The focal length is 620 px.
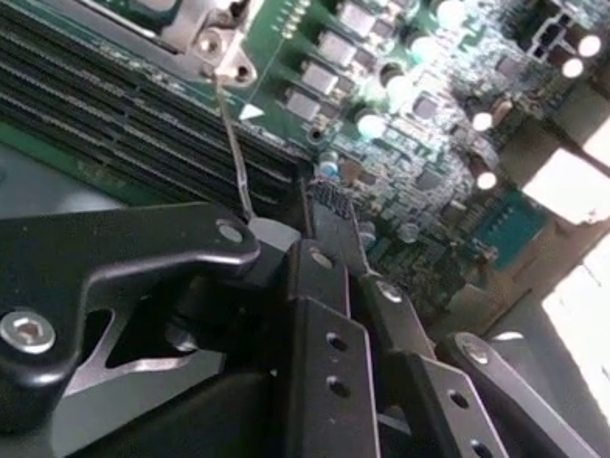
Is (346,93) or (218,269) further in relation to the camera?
(346,93)

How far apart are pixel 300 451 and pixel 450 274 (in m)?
0.167

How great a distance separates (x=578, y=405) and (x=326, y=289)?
0.096 metres

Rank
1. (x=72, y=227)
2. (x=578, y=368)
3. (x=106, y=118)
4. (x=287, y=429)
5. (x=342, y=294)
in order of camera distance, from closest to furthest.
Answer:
(x=287, y=429) < (x=72, y=227) < (x=342, y=294) < (x=578, y=368) < (x=106, y=118)

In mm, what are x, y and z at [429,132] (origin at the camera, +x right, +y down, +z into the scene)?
(41, -32, 212)

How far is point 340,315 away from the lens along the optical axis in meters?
0.101

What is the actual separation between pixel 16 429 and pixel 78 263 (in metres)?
0.025

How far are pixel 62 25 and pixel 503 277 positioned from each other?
0.170m

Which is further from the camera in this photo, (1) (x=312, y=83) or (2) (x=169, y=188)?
(2) (x=169, y=188)

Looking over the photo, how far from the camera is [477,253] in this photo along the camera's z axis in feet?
0.760

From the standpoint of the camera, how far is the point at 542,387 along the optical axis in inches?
7.05

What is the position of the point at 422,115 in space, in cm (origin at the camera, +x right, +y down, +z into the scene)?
(3.9, -3.7, 20.8)

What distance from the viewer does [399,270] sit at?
24.0 centimetres

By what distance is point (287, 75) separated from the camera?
7.90 inches

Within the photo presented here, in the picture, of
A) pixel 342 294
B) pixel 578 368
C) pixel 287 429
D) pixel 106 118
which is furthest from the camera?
pixel 106 118

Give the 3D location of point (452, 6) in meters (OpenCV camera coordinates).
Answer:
(0.043, -0.065, 0.185)

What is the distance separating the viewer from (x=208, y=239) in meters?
0.109

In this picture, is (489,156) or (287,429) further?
(489,156)

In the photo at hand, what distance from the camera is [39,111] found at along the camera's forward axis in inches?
7.96

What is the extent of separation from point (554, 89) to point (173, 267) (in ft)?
0.509

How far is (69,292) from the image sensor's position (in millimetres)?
80

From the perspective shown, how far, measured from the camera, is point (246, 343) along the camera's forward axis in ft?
0.369

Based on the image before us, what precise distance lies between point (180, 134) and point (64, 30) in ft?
0.159
